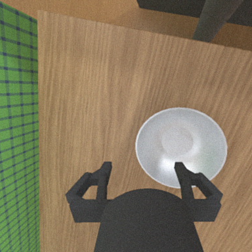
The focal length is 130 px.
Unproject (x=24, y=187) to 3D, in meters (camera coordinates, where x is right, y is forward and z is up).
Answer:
(-0.420, 0.611, -0.261)

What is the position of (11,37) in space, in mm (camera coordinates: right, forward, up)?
(-315, 409, 248)

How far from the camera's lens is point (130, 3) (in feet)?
2.694

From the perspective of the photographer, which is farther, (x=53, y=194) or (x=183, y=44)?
(x=53, y=194)

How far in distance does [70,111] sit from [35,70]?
269mm

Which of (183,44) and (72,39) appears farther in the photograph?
(72,39)

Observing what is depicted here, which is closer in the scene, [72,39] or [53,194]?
[72,39]

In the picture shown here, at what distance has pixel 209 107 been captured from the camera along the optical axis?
24.2 centimetres

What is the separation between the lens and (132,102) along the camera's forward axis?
293mm

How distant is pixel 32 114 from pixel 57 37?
1.103ft

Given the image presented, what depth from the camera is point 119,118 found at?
0.314 metres

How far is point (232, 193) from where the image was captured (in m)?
0.269

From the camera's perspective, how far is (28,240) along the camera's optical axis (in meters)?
0.735

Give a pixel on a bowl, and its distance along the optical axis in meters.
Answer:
(180, 144), 0.276 meters

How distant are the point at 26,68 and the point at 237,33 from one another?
39.94 inches

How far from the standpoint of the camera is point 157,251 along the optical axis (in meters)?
0.057

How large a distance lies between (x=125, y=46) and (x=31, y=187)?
0.709 meters

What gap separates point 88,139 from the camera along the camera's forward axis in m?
0.360
